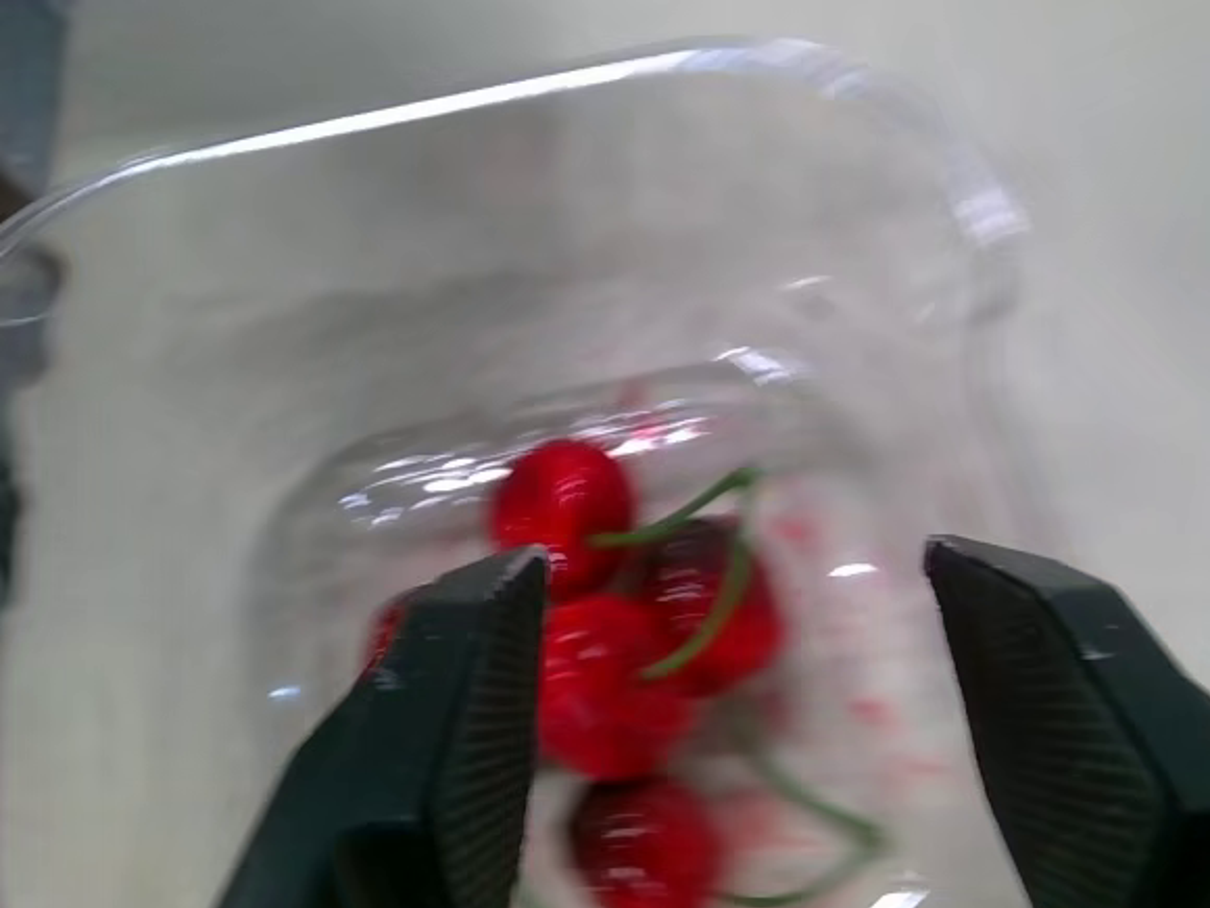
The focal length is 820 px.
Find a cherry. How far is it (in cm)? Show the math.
Position in the image: (647, 844)
Edge pixels: (576, 805), (710, 895)
Apparent size = sqrt((710 - 576)**2 + (895 - 805)**2) = 161 px
True size ~ 2.8 cm
Distance = focal length * true size / apparent size = 820 * 2.8 / 161 = 14.3 cm
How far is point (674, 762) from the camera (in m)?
0.152
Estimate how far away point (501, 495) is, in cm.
15.8
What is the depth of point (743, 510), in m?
0.166
